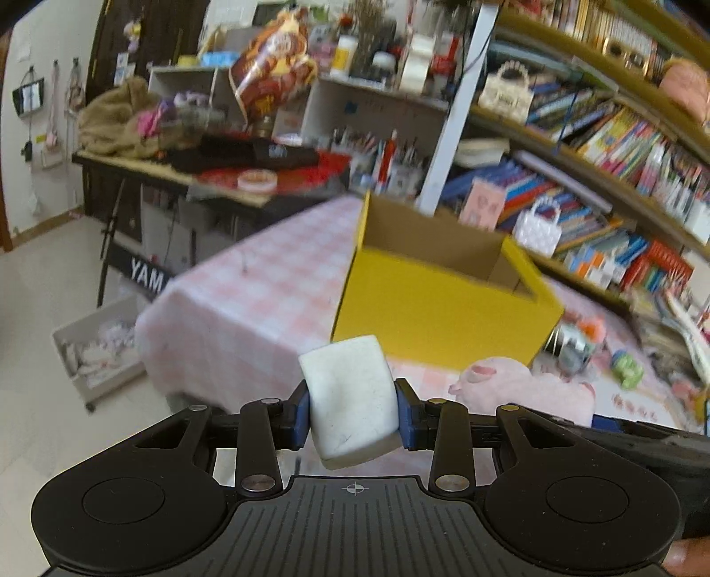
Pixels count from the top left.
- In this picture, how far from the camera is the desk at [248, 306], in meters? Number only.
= 0.370
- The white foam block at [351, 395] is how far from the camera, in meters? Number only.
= 0.125
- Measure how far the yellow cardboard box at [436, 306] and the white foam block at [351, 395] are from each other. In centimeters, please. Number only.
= 21.3
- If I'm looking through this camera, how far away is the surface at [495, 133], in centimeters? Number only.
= 73.8
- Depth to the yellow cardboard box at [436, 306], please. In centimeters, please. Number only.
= 32.0
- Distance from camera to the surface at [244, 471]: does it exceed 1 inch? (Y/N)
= Y
